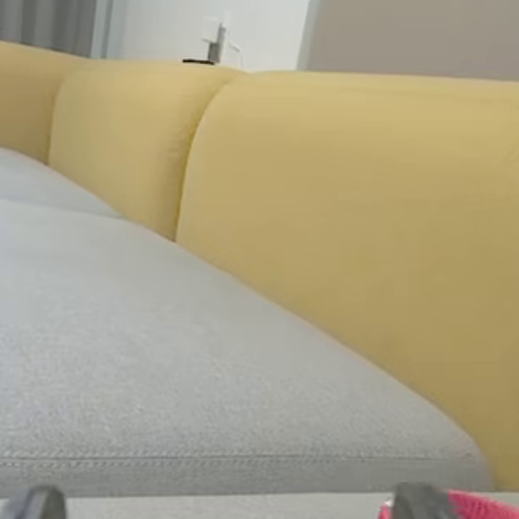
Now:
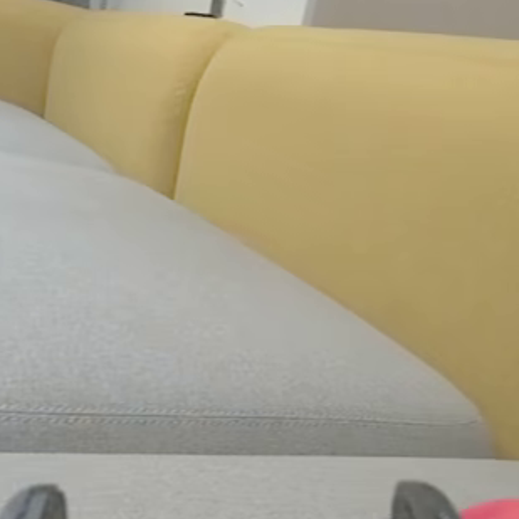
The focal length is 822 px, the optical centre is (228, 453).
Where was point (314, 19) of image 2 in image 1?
[309, 63]
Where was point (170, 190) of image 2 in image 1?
[172, 233]
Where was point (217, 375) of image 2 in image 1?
[215, 416]
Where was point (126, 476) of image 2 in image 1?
out of view
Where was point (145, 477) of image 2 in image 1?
out of view
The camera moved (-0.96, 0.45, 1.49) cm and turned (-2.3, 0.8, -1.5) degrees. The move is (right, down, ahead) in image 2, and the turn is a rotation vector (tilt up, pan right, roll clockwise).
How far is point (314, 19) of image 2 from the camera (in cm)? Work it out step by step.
In image 1: (309, 63)
Lens distortion: too large to triangulate
Depth: about 178.3 cm
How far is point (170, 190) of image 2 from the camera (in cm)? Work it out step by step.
In image 1: (172, 233)
Lens distortion: small
Corrected for the turn = (172, 233) rotated by (2.3, -0.8, 1.5) degrees = (166, 195)
Parallax in y = 195 - 190 = 5 px, too small to triangulate
Depth: about 166.5 cm
